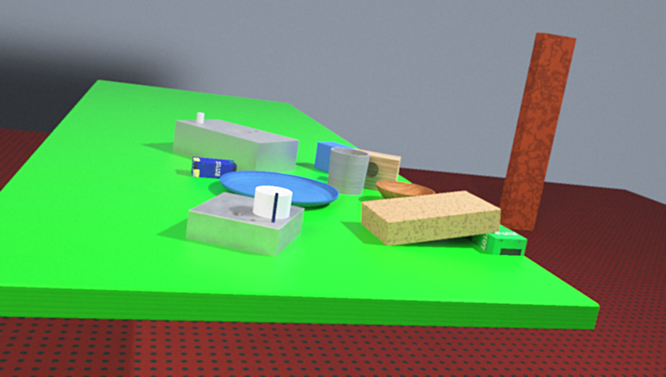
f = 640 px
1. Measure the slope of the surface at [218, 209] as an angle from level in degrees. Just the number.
0
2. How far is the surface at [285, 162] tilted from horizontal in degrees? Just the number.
90
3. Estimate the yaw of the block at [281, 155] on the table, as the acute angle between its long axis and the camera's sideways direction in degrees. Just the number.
34
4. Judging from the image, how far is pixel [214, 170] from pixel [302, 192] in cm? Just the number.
14
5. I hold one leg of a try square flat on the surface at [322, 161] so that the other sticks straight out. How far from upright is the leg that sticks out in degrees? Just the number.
90
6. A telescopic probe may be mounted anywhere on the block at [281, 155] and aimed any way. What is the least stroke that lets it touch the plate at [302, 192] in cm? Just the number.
3
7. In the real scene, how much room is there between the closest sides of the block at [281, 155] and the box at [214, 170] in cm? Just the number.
4
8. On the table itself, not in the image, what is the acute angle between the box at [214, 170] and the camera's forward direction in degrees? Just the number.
71
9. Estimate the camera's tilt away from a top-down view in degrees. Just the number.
77
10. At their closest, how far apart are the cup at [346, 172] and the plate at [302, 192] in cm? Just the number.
2
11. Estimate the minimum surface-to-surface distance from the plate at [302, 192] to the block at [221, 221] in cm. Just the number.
7
